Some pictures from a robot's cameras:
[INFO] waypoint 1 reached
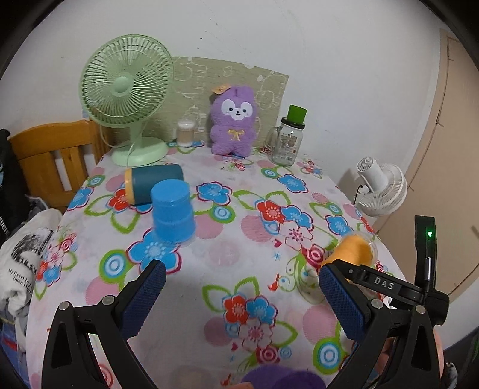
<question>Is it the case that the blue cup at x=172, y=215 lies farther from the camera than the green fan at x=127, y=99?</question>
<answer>No.</answer>
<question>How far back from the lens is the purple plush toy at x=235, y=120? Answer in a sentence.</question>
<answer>The purple plush toy at x=235, y=120 lies at roughly 472 millimetres from the camera.</answer>
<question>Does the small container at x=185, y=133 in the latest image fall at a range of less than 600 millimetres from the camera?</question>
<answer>Yes.</answer>
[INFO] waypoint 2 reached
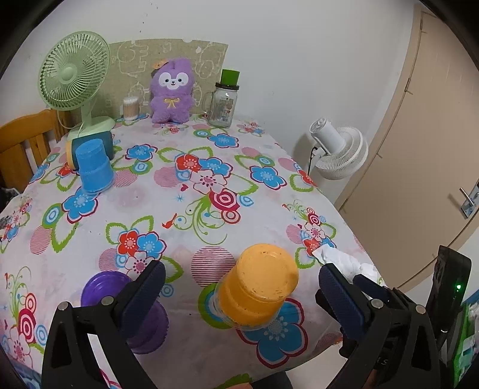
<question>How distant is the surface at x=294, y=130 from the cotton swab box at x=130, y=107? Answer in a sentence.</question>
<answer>A straight line from the cotton swab box at x=130, y=107 to the surface at x=294, y=130 would be 705 millimetres long.</answer>
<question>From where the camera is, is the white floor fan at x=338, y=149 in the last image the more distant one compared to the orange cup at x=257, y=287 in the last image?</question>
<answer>Yes.</answer>
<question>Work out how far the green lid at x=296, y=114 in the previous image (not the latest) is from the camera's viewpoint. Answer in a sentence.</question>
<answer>Measured from the camera, the green lid at x=296, y=114 in the previous image (not the latest) is 454 millimetres away.</answer>
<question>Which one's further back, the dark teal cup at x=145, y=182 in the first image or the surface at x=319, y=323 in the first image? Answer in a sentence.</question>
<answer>Comparing the surface at x=319, y=323 in the first image and the dark teal cup at x=145, y=182 in the first image, the more distant object is the dark teal cup at x=145, y=182 in the first image.</answer>
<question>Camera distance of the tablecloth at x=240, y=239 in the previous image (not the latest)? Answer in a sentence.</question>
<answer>The tablecloth at x=240, y=239 in the previous image (not the latest) sits 295 millimetres from the camera.</answer>
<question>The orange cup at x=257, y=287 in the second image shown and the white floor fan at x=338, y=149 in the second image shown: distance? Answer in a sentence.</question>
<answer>The distance from the orange cup at x=257, y=287 in the second image shown to the white floor fan at x=338, y=149 in the second image shown is 767 millimetres.</answer>
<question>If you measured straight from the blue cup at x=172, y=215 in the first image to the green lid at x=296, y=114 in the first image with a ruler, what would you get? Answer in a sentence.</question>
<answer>The vector from the blue cup at x=172, y=215 in the first image to the green lid at x=296, y=114 in the first image has a length of 432 millimetres.</answer>
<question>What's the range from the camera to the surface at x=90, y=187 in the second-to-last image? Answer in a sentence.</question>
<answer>In camera coordinates, the surface at x=90, y=187 in the second-to-last image has a depth of 313 millimetres.</answer>
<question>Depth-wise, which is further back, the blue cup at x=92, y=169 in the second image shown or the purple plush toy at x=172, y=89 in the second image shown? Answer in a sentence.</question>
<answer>Of the blue cup at x=92, y=169 in the second image shown and the purple plush toy at x=172, y=89 in the second image shown, the camera is farther from the purple plush toy.</answer>
